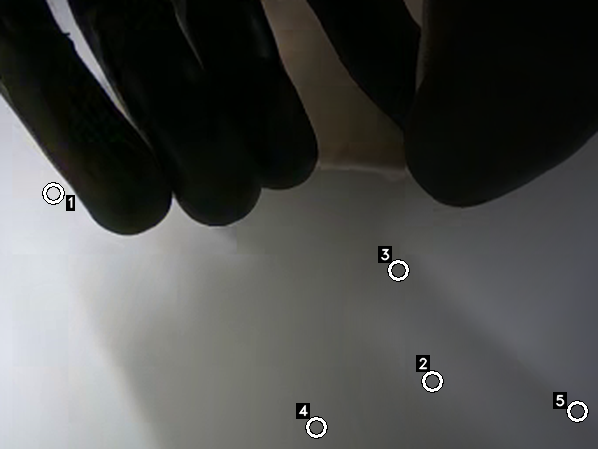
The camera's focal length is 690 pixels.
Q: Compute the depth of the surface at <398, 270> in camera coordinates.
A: 18.1 cm
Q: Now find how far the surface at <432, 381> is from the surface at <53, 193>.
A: 15.7 cm
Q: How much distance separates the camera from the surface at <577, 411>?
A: 15.0 cm
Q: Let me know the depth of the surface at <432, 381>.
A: 16.4 cm
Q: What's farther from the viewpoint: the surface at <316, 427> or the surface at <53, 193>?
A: the surface at <53, 193>
